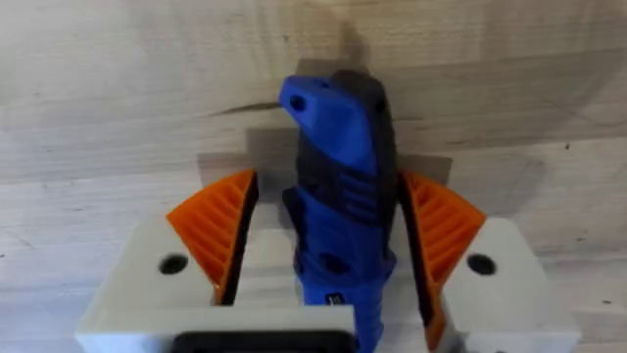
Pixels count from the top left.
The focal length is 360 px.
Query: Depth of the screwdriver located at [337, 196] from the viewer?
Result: Its depth is about 0.140 meters.
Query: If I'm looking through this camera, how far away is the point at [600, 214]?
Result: Depth: 0.191 meters.
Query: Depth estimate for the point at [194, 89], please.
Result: Roughly 0.153 meters.
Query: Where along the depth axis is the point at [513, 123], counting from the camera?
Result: Its depth is about 0.160 meters.
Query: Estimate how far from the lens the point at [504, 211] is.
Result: Approximately 0.191 meters.
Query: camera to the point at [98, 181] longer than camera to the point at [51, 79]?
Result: yes
